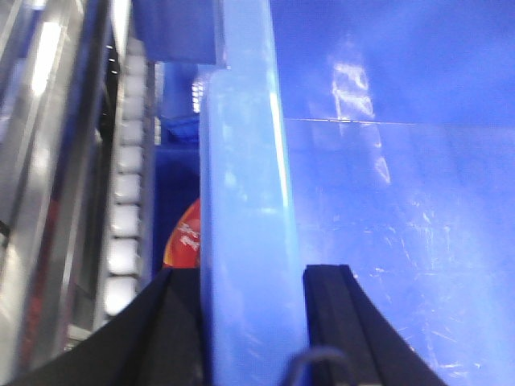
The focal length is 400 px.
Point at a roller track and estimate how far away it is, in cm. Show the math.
Pixel: (125, 226)
Edge pixels: (111, 181), (152, 186)
Size in the image = √((152 - 111)² + (186 - 181)²) = 41 px
True size ≈ 4.3 cm
Distance from the camera = focal length · true size / size in the image = 400 · 4.3 / 41 = 42.0 cm
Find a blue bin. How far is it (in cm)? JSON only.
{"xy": [386, 242], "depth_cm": 29.4}
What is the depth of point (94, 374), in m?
0.066
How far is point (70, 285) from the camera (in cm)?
36.0
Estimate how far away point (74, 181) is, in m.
0.402
